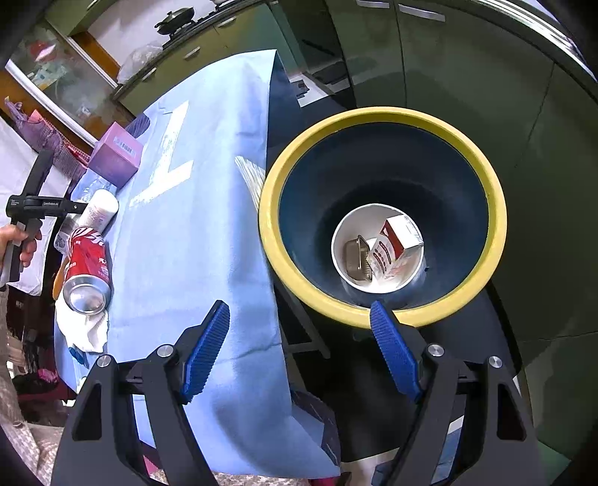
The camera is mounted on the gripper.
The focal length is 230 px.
nearer the camera, pixel (164, 409) or pixel (147, 110) ... Pixel (164, 409)
pixel (462, 142)/pixel (111, 258) farther from lens ... Pixel (111, 258)
pixel (268, 289) ↔ pixel (271, 442) distance ... 5 in
